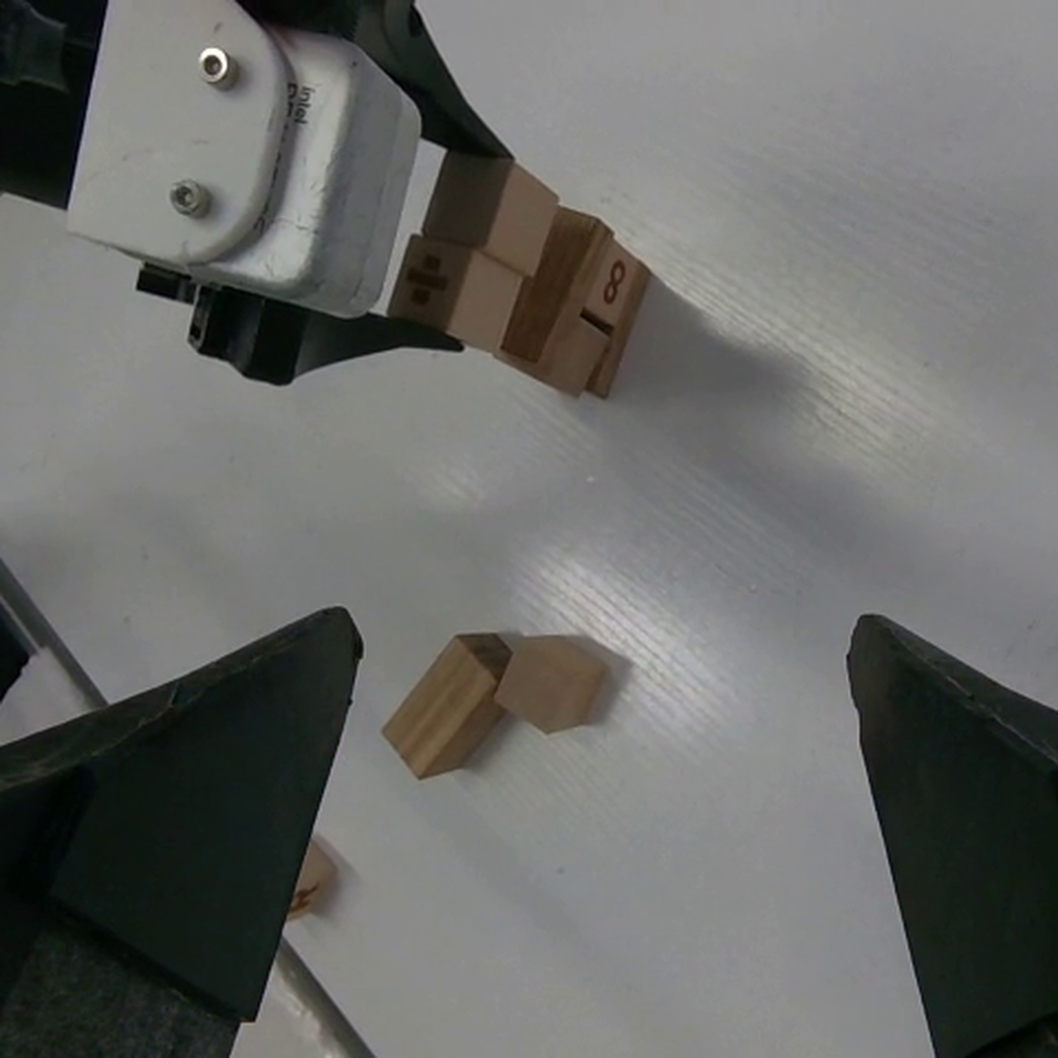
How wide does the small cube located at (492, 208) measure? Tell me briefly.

Looks like 4.0 cm.

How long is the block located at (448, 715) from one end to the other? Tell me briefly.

6.6 cm end to end.

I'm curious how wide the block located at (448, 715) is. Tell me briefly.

Around 3.7 cm, I'd say.

